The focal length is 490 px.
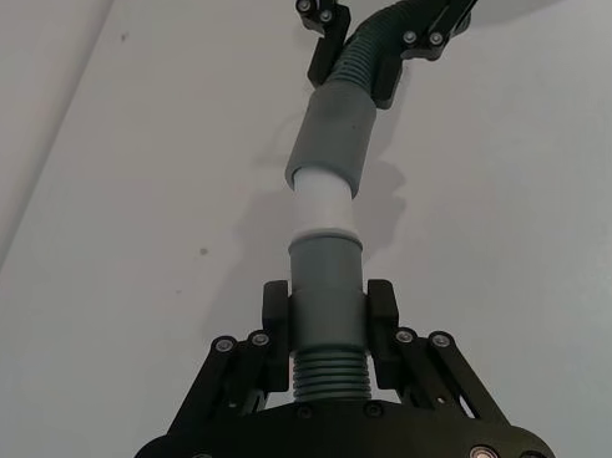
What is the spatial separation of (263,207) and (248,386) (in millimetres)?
202

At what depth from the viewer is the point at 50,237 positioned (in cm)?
32.6

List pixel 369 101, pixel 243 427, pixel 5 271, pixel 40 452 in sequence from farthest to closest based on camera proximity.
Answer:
pixel 5 271 > pixel 40 452 > pixel 369 101 > pixel 243 427

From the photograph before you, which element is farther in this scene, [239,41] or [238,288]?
[239,41]

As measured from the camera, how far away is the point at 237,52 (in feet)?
1.405

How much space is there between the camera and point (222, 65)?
16.53 inches

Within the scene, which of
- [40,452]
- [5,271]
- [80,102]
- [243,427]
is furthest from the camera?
[80,102]

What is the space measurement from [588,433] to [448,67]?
0.268 meters

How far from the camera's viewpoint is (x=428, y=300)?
256mm

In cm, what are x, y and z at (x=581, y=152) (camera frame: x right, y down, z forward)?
(17.2, -4.8, 30.4)

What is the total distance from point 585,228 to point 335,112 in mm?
180

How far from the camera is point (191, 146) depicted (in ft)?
1.184

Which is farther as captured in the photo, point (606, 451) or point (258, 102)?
point (258, 102)

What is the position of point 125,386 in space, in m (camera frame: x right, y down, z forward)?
(-0.094, 0.082, 0.252)

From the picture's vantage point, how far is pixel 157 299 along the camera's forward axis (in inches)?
11.12

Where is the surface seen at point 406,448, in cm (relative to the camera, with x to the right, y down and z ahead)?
(2.0, 4.4, 9.7)

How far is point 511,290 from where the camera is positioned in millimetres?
253

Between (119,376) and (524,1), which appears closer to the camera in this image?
(119,376)

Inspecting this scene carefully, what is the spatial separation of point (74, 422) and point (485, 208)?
0.827ft

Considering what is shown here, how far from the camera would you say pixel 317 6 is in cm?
18.3

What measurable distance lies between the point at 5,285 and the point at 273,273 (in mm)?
172

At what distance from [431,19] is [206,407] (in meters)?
0.150

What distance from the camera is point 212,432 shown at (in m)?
0.099
